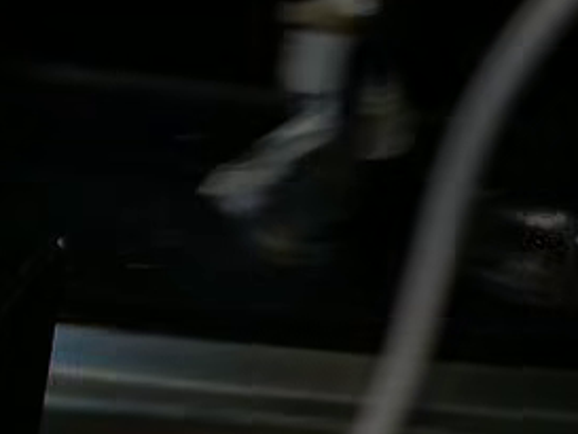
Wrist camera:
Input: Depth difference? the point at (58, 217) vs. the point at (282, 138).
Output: around 5.7 centimetres
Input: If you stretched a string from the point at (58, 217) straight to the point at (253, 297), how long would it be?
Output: around 8.8 centimetres
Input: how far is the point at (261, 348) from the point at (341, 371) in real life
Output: around 3.1 centimetres
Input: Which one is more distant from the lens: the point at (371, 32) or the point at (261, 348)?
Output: the point at (261, 348)
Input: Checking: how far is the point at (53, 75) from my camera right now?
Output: around 35.6 centimetres
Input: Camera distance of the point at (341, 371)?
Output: around 32.9 centimetres
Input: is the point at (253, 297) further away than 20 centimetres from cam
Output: yes
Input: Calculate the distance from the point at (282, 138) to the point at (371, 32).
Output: around 4.9 centimetres
